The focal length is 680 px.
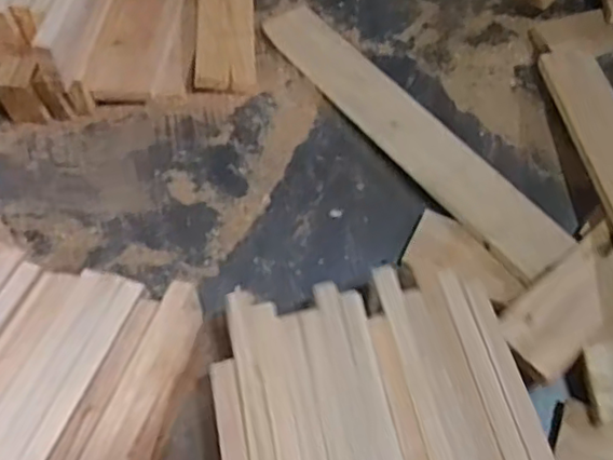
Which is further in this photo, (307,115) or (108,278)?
(307,115)

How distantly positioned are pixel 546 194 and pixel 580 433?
28.8cm

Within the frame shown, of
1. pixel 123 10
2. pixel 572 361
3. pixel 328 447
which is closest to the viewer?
pixel 328 447

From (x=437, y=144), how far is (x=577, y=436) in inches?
13.27

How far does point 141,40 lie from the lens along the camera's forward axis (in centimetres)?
87.5

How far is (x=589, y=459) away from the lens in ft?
1.966

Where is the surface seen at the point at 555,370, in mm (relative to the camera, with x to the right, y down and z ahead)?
(228, 129, 618)

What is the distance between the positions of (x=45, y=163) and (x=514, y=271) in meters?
0.534

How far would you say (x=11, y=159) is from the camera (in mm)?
833

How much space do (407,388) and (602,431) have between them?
0.184m

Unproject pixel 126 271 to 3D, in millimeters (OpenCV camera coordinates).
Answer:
(-175, 38, 734)

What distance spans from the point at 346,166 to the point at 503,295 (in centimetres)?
24.0

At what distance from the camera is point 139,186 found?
2.632ft

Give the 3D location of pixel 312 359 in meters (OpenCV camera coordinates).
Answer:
(0.008, 0.106, 0.600)

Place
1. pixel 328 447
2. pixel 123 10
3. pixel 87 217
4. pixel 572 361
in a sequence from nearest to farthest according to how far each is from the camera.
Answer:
pixel 328 447 → pixel 572 361 → pixel 87 217 → pixel 123 10

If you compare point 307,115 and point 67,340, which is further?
point 307,115

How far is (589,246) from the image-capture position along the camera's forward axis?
2.237 feet

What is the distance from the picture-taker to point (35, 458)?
57.6cm

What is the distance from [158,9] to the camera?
909mm

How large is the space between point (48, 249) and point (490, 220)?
0.457 meters

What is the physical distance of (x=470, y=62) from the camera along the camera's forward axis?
906 mm

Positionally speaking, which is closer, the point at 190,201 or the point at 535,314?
the point at 535,314

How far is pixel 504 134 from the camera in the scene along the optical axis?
836 millimetres
